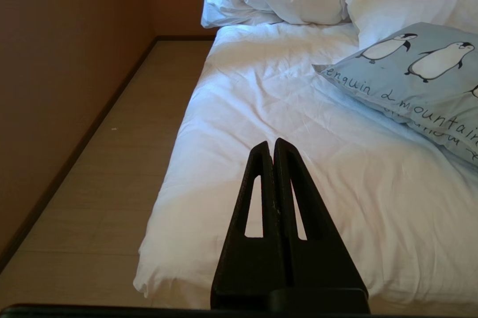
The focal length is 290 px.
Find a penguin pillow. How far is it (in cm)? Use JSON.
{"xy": [441, 84], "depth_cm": 51.8}
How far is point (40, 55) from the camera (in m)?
1.20
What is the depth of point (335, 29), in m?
1.02
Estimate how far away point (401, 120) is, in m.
0.59
